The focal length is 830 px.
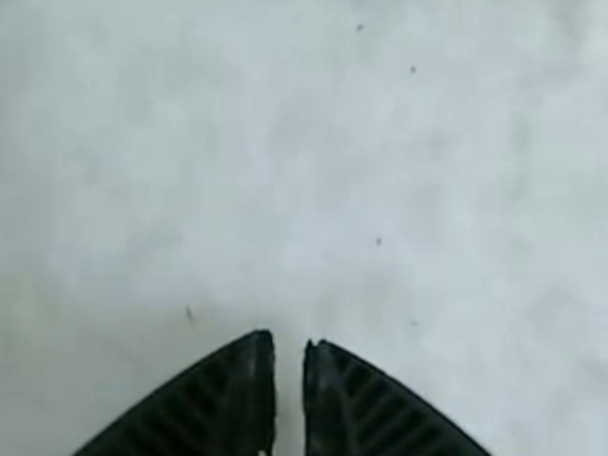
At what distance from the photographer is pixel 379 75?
5.19 inches

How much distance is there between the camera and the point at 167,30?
138 mm

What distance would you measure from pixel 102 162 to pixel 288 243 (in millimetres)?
33

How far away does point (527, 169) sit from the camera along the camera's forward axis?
0.127m

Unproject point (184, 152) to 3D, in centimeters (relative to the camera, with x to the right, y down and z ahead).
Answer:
(-1.9, -1.2, 13.5)

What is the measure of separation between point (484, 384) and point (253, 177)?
4.8cm

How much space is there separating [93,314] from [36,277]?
0.011 m

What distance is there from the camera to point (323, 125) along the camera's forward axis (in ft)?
0.434

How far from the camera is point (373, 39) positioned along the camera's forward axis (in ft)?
0.436

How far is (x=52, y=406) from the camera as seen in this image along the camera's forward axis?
5.23 inches

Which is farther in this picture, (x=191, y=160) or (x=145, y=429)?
(x=191, y=160)

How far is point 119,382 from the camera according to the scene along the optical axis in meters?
0.132

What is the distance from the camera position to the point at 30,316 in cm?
13.5

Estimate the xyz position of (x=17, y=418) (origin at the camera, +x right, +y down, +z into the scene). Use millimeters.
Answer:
(-45, 30, 133)

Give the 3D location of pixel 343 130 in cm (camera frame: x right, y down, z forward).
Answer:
(0.6, -1.5, 13.2)

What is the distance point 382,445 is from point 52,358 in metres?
0.059

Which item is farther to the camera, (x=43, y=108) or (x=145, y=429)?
(x=43, y=108)

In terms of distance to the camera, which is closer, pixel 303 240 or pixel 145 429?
pixel 145 429

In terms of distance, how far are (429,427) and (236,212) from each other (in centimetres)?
4.8

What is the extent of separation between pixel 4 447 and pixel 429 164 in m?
0.080

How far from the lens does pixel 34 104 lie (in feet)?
0.458
